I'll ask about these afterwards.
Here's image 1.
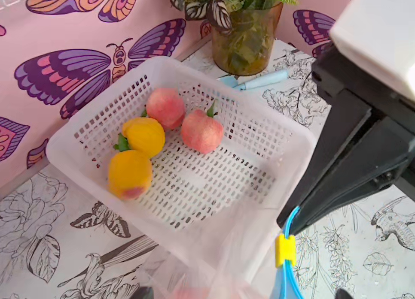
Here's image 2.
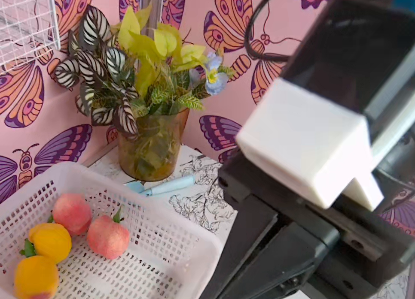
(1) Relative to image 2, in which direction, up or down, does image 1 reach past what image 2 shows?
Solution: Down
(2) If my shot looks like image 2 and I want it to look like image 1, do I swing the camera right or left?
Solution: Left
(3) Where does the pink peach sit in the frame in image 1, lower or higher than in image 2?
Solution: Higher
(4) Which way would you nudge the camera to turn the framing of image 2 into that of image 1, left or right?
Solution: Left
